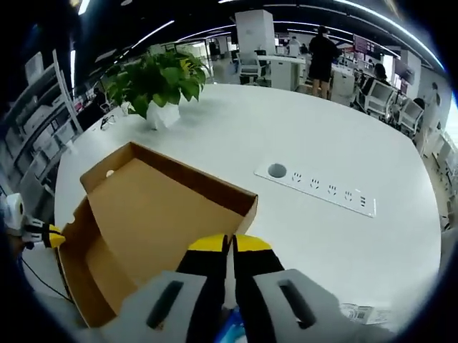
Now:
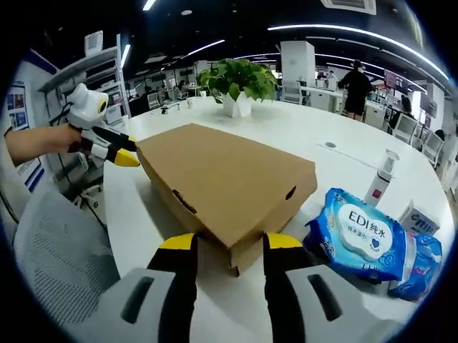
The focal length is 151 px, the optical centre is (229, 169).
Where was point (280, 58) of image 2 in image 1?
[236, 29]
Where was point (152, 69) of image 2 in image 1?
[104, 65]
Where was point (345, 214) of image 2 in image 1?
out of view
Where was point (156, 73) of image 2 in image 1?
[110, 68]
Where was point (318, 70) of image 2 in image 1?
[279, 37]
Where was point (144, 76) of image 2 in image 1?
[99, 74]
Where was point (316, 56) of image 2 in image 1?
[275, 23]
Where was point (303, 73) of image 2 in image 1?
[262, 41]
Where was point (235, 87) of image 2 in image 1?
[141, 100]
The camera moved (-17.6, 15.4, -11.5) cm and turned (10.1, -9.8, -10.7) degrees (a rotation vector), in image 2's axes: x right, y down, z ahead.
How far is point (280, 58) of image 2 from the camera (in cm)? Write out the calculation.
Match in image 1: (236, 29)
Lens distortion: too large to triangulate
Depth by eye ≈ 425.5 cm
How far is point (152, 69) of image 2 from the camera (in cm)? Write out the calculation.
Match in image 1: (104, 65)
Lens distortion: too large to triangulate
Depth by eye ≈ 491.2 cm
